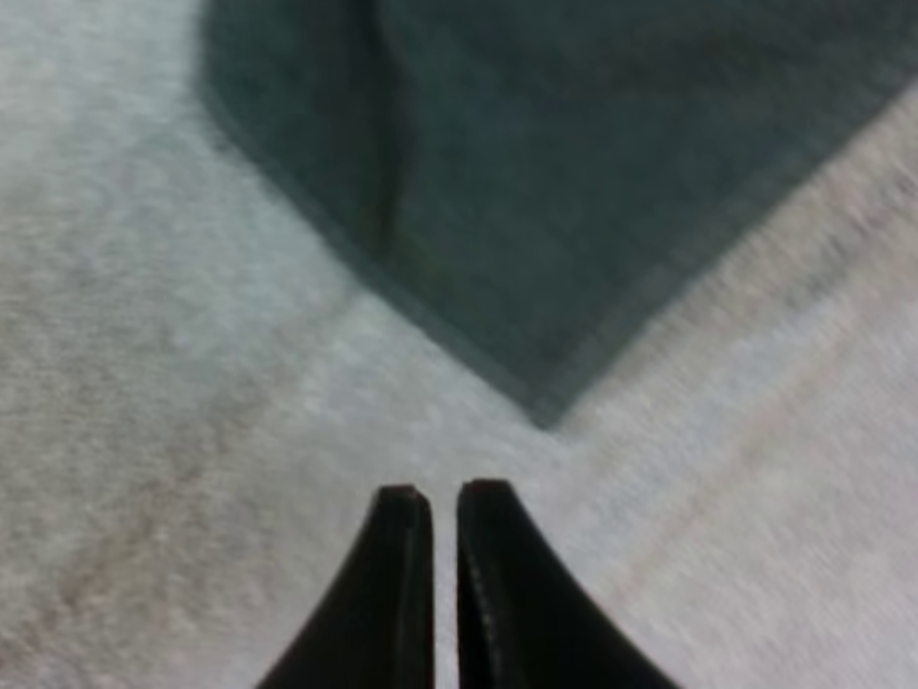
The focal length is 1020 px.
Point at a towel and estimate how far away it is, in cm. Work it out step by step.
Position in the image: (583, 119)
Edges: (252, 155), (826, 155)
Size in pixels = 826 - 252 = 574 px
Actual size ≈ 18.7 cm
Depth = focal length × actual size / size in pixels = 1020 × 18.7 / 574 = 33.2 cm
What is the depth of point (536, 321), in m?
0.323
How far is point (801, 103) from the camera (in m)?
0.339
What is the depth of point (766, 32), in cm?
33.9
